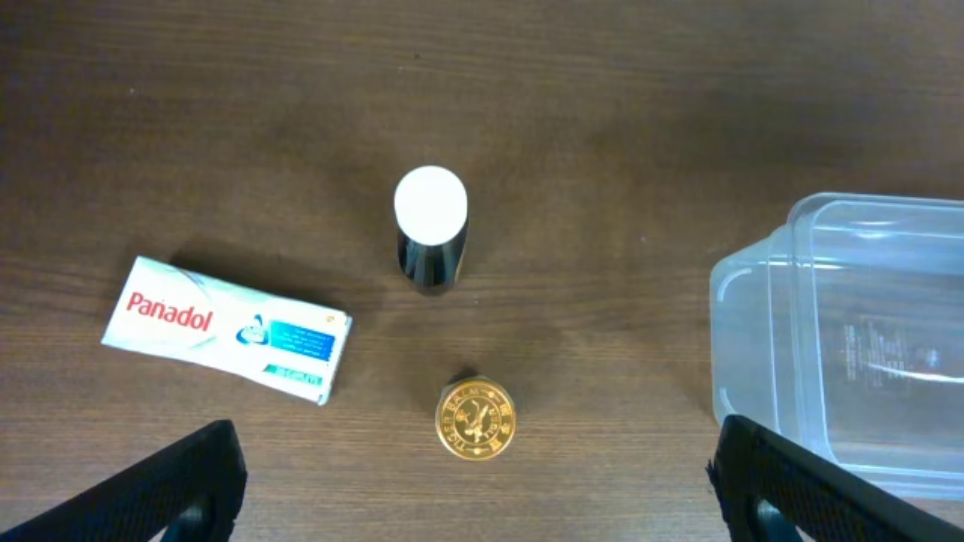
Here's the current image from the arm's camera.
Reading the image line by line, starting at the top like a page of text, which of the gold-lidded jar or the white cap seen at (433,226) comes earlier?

The white cap

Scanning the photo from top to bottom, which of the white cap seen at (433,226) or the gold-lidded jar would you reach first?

The white cap

